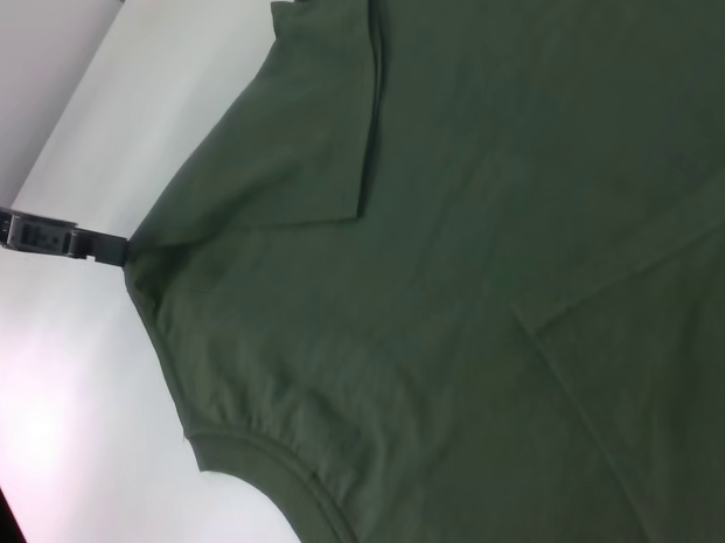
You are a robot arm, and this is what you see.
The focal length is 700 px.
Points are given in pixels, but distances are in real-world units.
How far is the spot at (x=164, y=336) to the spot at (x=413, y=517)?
~26.1 centimetres
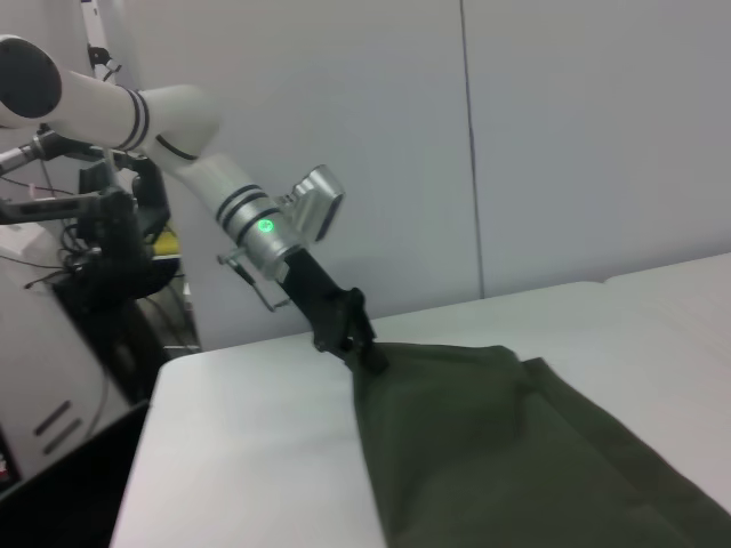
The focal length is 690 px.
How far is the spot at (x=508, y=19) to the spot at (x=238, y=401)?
~54.9 centimetres
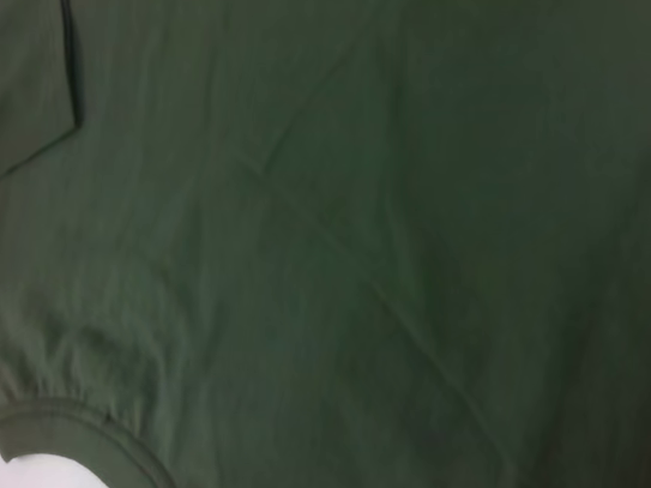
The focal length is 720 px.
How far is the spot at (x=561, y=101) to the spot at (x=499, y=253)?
~4.7 centimetres
